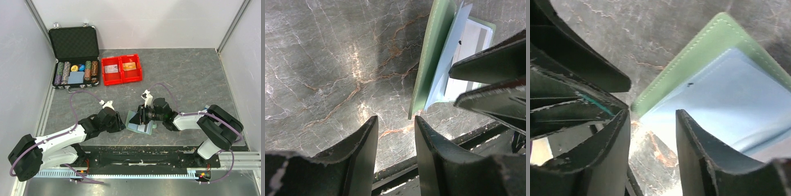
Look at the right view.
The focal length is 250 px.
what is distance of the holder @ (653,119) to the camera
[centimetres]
About 17.7 centimetres
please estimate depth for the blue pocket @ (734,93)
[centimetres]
About 14.7 centimetres
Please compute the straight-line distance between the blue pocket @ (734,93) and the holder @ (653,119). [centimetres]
About 6.0 centimetres
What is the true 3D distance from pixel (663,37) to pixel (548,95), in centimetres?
About 11.5 centimetres
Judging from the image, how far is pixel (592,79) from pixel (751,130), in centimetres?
About 12.7 centimetres
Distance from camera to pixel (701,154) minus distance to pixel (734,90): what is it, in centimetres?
About -6.4 centimetres
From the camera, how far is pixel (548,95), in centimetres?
About 16.3 centimetres
